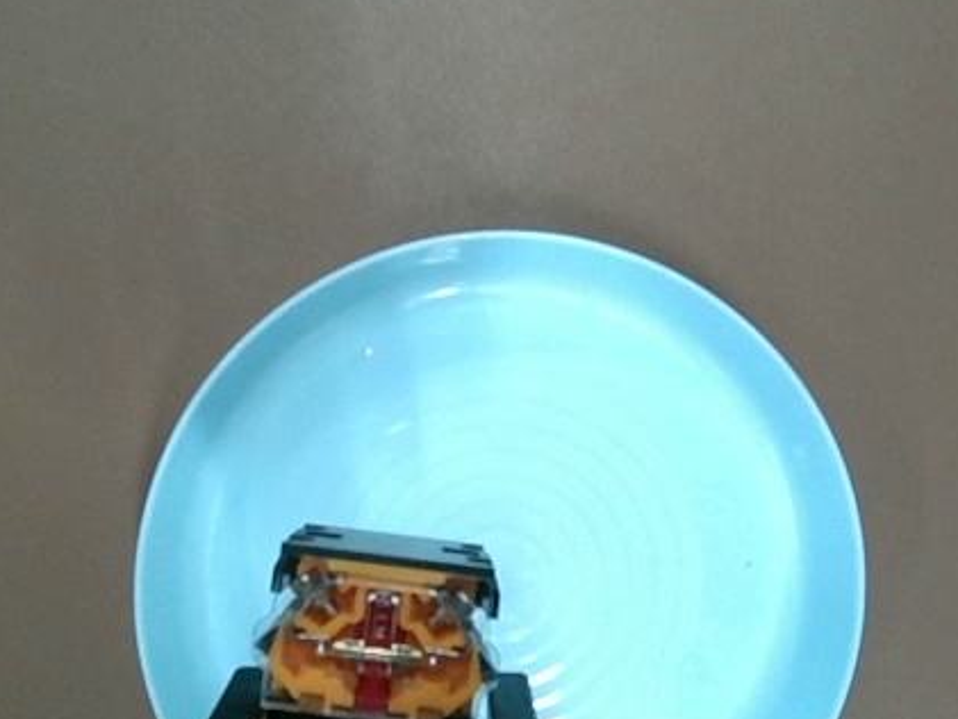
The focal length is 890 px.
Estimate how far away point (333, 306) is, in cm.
21.9
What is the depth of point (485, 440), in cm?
23.4
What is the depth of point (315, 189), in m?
0.23
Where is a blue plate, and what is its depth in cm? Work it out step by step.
Pixel: (542, 397)
Endpoints: (163, 462), (860, 565)
Size in the image = √((860 - 163)² + (565 - 462)²) = 705 px
Physical size ≈ 17.8 cm
Distance = focal length × physical size / size in the image = 890 × 17.8 / 705 = 22.5 cm
